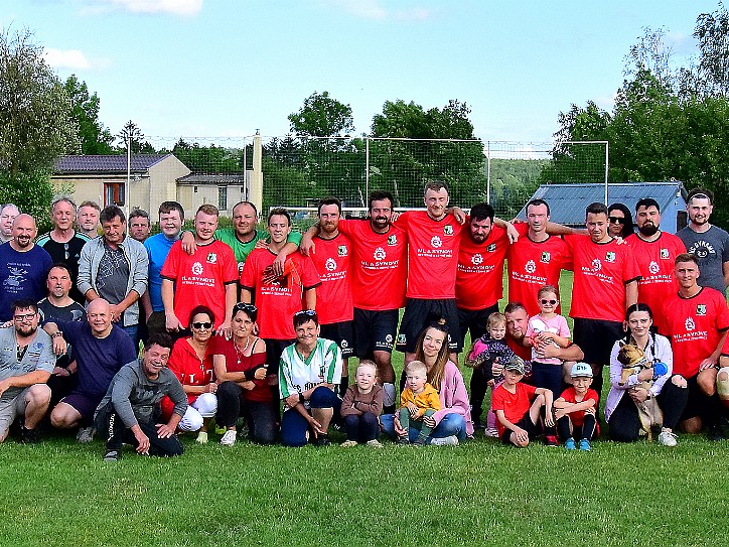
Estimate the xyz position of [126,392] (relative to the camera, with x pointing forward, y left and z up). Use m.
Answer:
(6.62, 1.58, -0.79)

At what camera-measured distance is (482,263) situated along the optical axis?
8.02 m

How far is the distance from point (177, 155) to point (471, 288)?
10354 mm

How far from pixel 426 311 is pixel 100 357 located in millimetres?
2477

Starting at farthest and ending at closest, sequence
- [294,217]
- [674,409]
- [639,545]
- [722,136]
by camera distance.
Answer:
1. [722,136]
2. [294,217]
3. [674,409]
4. [639,545]

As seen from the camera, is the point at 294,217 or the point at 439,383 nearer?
the point at 439,383

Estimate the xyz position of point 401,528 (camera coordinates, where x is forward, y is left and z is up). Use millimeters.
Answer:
(4972, -182, -1265)

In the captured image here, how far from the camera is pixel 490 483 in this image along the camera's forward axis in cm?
587

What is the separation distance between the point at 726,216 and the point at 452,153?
641 inches

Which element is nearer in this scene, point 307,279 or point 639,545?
point 639,545

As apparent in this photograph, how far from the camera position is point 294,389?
7130mm

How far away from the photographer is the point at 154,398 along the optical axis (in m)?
6.79

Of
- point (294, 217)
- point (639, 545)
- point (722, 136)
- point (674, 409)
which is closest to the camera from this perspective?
point (639, 545)

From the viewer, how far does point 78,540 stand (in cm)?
475

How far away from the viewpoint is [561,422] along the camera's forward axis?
7.10 meters

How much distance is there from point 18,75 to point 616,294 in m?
28.0

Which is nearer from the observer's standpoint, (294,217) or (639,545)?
(639,545)

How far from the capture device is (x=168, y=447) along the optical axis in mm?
6531

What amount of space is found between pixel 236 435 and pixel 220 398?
0.29 metres

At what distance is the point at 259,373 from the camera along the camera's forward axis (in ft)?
24.1

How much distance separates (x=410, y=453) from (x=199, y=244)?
239 centimetres

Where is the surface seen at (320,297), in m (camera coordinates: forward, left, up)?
(7.80, 0.34, -0.19)

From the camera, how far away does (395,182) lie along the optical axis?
19.1 m
